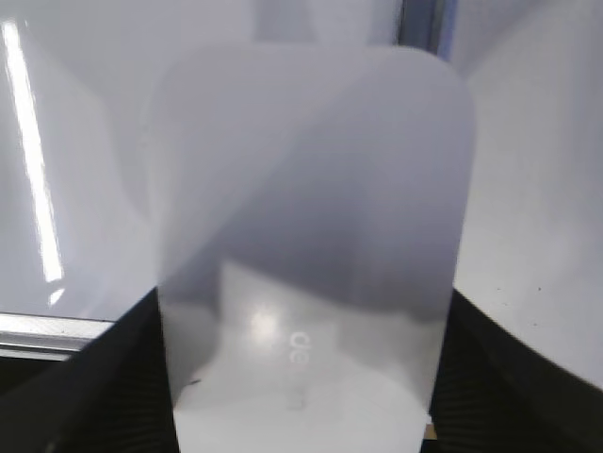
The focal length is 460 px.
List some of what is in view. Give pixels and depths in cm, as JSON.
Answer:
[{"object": "eraser", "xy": [311, 209], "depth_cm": 8.8}]

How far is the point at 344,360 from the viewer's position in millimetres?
100

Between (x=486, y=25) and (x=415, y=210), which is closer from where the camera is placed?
(x=415, y=210)

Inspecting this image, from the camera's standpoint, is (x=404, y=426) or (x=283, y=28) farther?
(x=283, y=28)

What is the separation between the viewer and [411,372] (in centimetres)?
10.2

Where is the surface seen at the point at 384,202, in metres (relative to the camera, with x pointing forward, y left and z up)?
(0.088, -0.015, 0.001)

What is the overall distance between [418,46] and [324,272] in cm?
11.5

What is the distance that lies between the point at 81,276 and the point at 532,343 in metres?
0.218

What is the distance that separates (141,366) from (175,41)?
5.25 inches

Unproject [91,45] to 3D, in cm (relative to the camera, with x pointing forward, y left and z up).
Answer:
(18.3, 8.3, 6.4)

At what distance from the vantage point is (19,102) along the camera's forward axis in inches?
7.61

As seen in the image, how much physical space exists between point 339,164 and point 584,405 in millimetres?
53

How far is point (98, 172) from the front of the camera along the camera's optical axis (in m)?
0.202

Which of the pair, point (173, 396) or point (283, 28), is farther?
point (283, 28)

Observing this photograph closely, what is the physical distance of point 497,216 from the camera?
200 millimetres

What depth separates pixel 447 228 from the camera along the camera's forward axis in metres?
0.090

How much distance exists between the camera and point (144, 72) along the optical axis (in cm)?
18.5

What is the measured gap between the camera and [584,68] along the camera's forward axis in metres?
0.175
